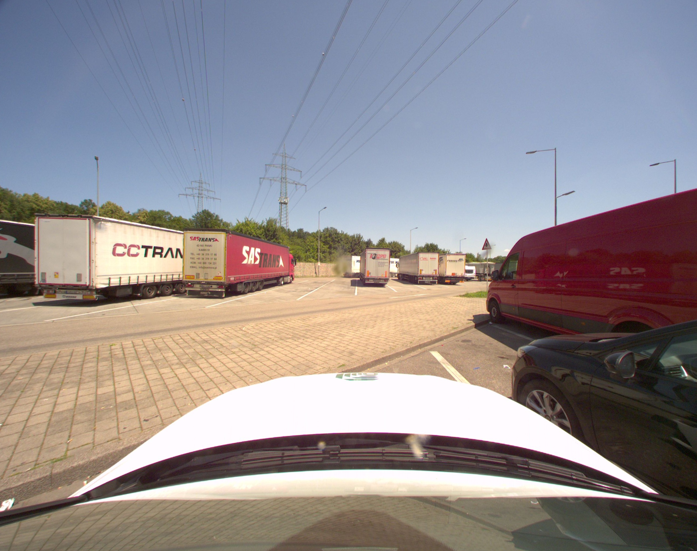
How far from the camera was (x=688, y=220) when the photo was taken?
10.3 ft

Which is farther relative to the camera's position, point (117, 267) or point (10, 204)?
point (10, 204)

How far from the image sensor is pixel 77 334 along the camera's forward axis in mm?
6649

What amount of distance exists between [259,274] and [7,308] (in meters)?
11.9

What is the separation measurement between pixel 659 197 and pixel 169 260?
1987cm

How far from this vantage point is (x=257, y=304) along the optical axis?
13384 millimetres

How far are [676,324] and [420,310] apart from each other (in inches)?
328

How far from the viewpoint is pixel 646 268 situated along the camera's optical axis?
140 inches

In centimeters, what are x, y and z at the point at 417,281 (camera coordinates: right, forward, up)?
(833, 3378, -92)

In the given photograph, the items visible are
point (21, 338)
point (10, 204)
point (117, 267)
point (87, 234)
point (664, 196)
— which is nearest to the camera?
point (664, 196)

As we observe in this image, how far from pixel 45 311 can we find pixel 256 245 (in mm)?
10813

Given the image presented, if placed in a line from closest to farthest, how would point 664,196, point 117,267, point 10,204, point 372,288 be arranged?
1. point 664,196
2. point 117,267
3. point 372,288
4. point 10,204

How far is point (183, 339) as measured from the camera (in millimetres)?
5553

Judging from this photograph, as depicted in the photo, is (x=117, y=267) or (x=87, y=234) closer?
(x=87, y=234)

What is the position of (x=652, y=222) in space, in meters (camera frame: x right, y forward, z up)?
(4.06, 3.54, 0.69)

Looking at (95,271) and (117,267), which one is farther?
(117,267)

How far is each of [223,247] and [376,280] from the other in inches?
623

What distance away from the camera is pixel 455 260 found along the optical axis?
107 feet

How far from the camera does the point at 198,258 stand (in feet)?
49.5

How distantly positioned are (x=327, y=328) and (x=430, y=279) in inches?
1078

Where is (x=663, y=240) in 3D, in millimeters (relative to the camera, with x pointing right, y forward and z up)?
(4025, 3385, 423)

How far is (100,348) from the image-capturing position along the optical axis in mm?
4822

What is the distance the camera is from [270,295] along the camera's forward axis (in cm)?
1794
